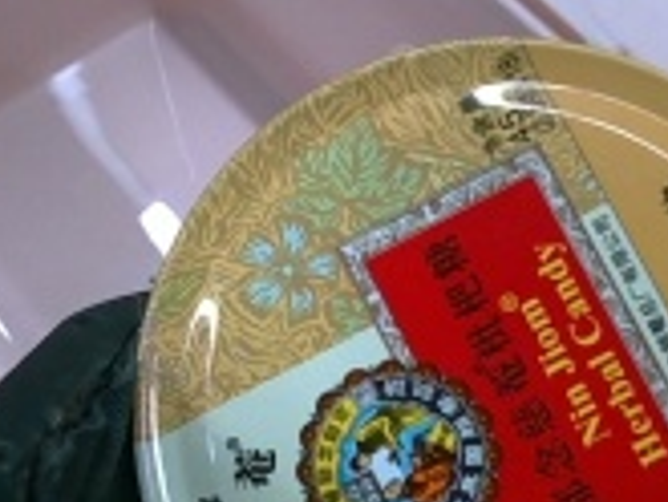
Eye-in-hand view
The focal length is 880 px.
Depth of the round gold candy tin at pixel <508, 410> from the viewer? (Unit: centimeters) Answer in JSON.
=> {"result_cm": 7.6}
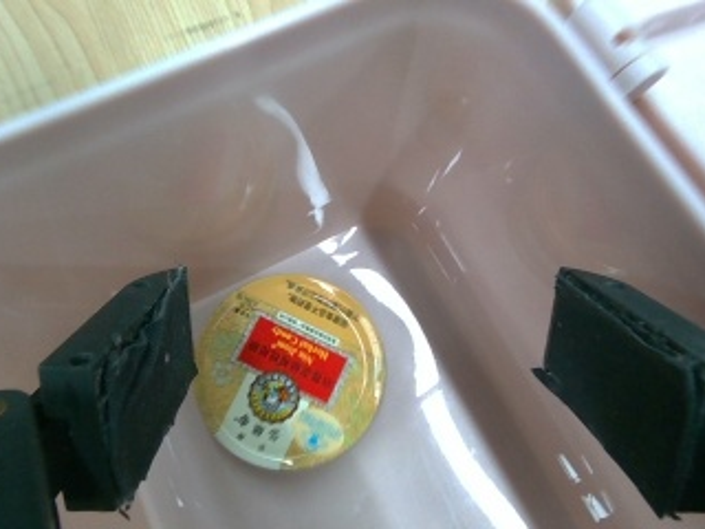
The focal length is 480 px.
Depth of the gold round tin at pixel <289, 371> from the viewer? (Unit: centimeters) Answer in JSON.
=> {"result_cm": 16.9}
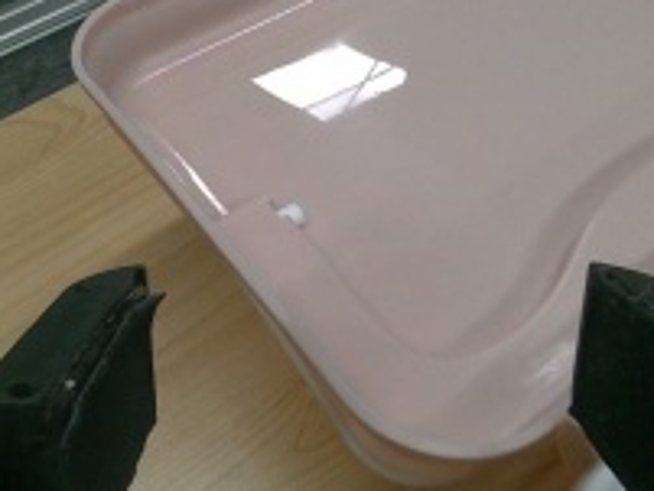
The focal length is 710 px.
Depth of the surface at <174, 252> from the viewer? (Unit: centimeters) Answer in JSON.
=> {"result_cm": 27.4}
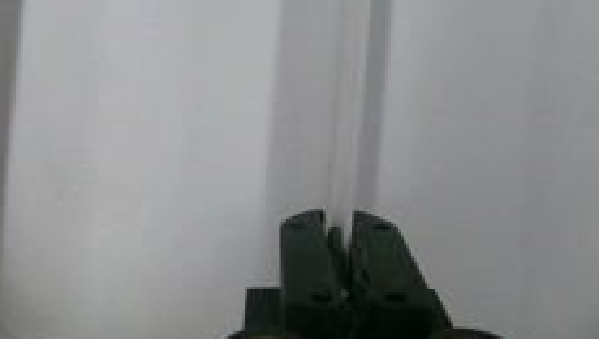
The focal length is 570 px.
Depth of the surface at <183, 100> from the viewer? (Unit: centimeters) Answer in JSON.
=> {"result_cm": 18.4}
